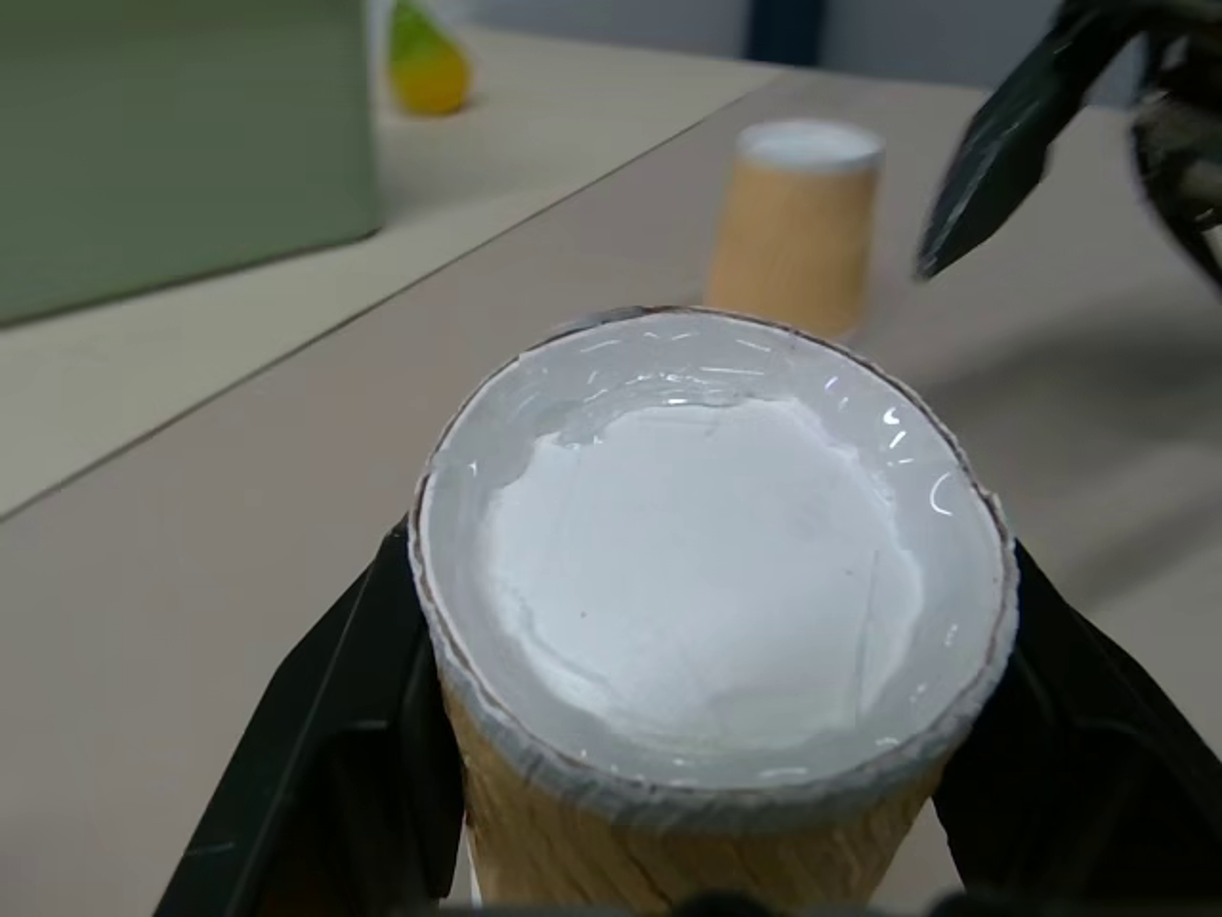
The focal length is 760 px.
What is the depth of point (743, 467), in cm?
7.1
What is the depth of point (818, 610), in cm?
6.3
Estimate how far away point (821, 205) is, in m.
0.276
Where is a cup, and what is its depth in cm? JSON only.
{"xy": [715, 574], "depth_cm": 6.5}
